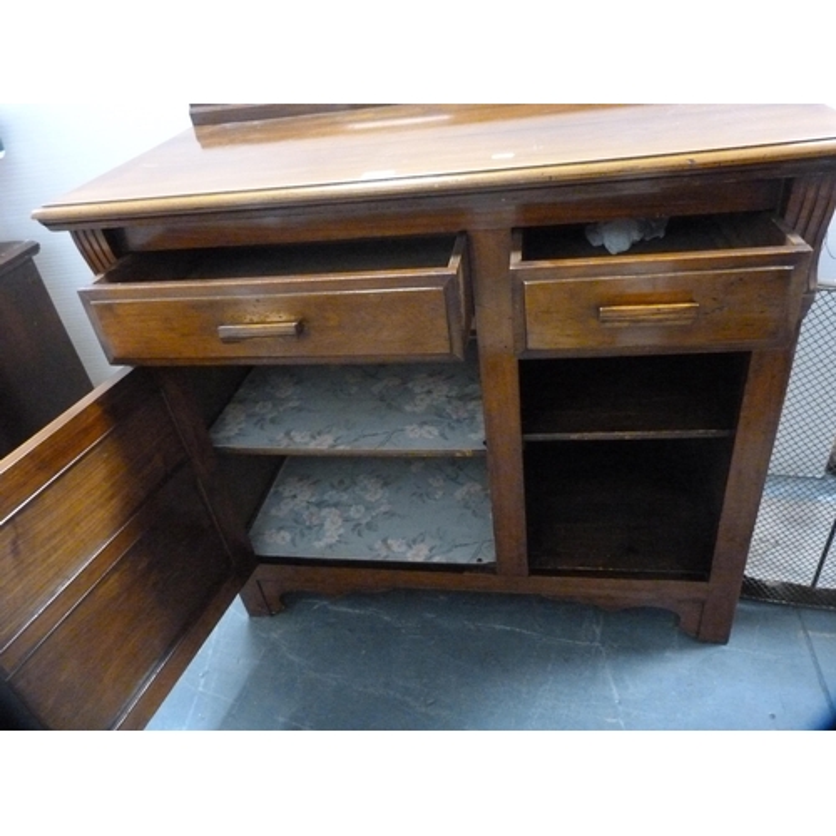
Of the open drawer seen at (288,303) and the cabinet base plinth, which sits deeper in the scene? The cabinet base plinth.
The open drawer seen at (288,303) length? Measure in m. About 0.6m.
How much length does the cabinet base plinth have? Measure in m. About 1.1m.
